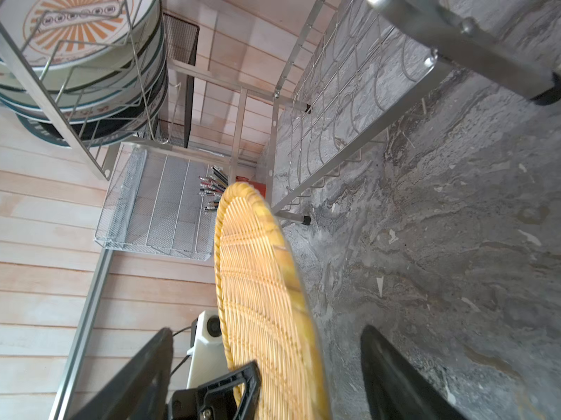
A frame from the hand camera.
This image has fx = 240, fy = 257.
Prompt: ok so the spot at (401, 75) and the spot at (242, 280), which one is further away from the camera in this shot
Response: The spot at (401, 75)

Prompt: Say how far the spot at (488, 53) is from the spot at (51, 364).
Response: 94.3 cm

Prompt: Determine whether the spot at (335, 81) or the spot at (488, 53) is closer to the camera.
Response: The spot at (488, 53)

Prompt: Length of the straight line joining the spot at (242, 280) and the spot at (401, 75)?
Response: 27.2 cm

Prompt: Need to know the nearer one: the spot at (36, 295) or the spot at (312, 81).
Response: The spot at (312, 81)

Prompt: How far is the spot at (51, 364) from me, looking through this camera?
Response: 57.3 cm

